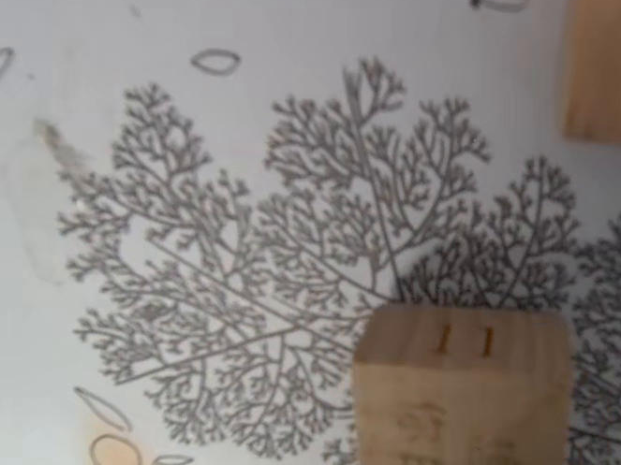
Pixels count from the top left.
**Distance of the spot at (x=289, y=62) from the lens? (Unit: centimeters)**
7.9 cm

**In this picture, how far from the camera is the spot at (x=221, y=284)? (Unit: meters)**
0.092 m

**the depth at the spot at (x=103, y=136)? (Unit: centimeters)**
9.0 cm

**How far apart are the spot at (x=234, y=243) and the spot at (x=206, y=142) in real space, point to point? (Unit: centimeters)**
1.3 cm

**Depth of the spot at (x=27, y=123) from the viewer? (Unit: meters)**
0.092 m

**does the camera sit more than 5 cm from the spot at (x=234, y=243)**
yes

